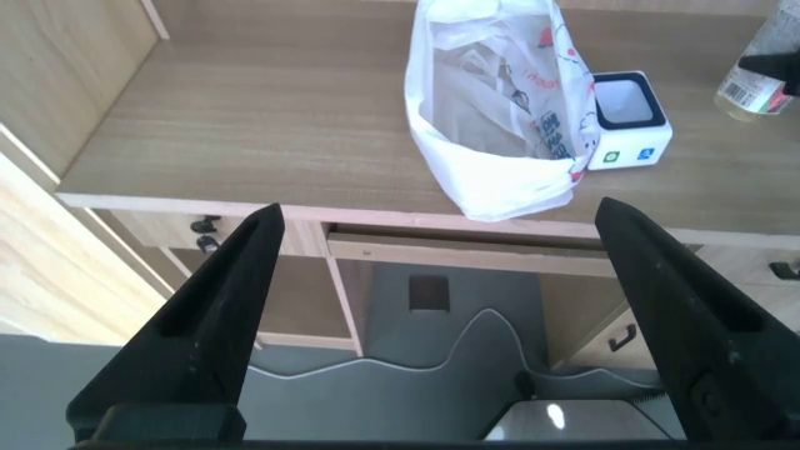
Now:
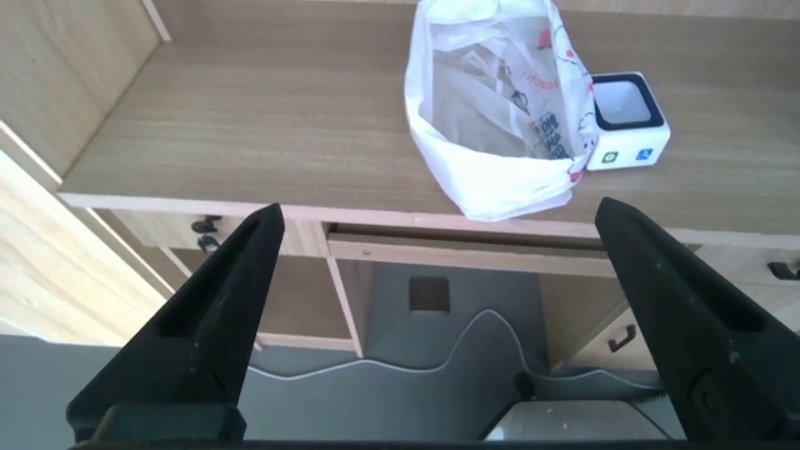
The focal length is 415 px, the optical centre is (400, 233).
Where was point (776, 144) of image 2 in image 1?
[779, 143]
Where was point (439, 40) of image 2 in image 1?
[439, 39]
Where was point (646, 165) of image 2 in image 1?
[648, 165]
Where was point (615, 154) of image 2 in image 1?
[616, 153]
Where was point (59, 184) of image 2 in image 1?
[57, 184]
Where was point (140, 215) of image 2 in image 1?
[139, 215]
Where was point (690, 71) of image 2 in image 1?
[692, 70]
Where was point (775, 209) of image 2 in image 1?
[777, 209]
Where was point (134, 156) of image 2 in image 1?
[132, 156]
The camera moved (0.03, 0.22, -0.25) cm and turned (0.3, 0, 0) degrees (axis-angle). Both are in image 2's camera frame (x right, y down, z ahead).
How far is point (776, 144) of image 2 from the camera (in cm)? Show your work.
Same point in image 1: (779, 143)
Lens distortion: small
Without the rotation = (779, 143) rotated by (-0.3, 0, 0) degrees = (779, 145)
Parallax in x = 779 − 776 = 3 px, too small to triangulate
Depth ≈ 52.3 cm
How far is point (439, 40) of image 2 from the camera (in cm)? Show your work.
Same point in image 1: (439, 39)
Lens distortion: small
Without the rotation = (439, 39) rotated by (-0.3, 0, 0) degrees = (439, 42)
Parallax in y = 42 − 40 = 2 px, too small to triangulate
Depth ≈ 54.6 cm
